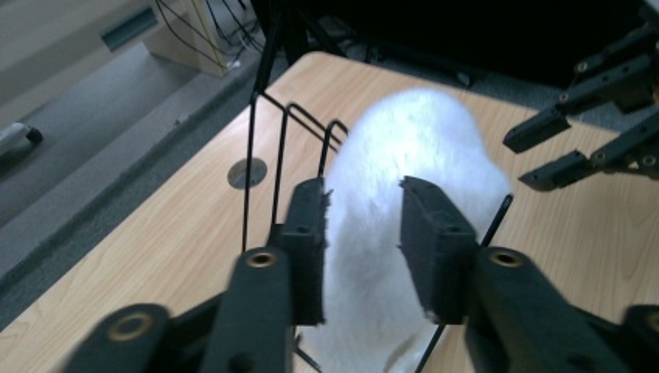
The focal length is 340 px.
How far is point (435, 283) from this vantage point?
0.250 feet

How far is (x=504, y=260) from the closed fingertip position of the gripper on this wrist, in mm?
52

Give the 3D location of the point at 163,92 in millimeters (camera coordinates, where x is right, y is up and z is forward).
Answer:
(-761, 433, 1540)

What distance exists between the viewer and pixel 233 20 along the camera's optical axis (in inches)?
70.22

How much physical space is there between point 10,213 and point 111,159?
1.243 ft

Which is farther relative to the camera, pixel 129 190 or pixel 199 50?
pixel 199 50

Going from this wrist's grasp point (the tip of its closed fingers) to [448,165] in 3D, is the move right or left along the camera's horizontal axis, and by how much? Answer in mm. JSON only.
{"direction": "right", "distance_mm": 35}

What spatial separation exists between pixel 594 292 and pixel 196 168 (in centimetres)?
43.0

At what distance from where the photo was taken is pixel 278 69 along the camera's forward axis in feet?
5.116

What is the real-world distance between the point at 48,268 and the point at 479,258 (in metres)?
1.386

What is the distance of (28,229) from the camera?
1.164 metres

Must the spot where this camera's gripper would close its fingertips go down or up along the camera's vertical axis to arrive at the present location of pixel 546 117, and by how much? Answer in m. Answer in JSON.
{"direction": "up", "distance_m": 0.056}

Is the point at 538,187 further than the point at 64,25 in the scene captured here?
No

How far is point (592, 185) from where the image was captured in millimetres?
340

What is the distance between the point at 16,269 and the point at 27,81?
0.593 meters

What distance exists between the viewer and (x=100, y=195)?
121.9cm

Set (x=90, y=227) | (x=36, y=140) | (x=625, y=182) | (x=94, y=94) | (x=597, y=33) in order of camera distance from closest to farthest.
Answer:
1. (x=625, y=182)
2. (x=597, y=33)
3. (x=90, y=227)
4. (x=36, y=140)
5. (x=94, y=94)

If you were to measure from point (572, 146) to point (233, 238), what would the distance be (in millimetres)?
386

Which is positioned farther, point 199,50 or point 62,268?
point 199,50

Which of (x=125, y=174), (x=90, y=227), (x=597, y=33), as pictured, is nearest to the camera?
(x=597, y=33)

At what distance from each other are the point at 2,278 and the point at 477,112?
142.4 cm

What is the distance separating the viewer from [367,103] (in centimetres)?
45.6

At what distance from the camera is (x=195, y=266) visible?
0.342 metres

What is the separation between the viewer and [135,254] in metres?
0.359

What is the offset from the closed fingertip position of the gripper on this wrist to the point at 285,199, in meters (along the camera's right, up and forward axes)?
(-0.060, -0.007, 0.265)

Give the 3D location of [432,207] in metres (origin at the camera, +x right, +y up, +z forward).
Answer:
(0.025, -0.005, 0.083)

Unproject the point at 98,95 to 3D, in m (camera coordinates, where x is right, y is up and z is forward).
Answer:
(-1.098, 0.434, 1.589)
